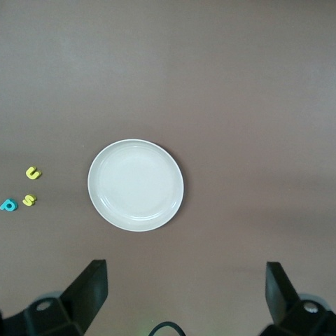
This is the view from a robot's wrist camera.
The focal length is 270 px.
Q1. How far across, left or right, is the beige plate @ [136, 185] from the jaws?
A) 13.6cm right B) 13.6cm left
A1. B)

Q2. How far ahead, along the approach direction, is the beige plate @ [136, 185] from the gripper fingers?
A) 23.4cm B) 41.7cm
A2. B)

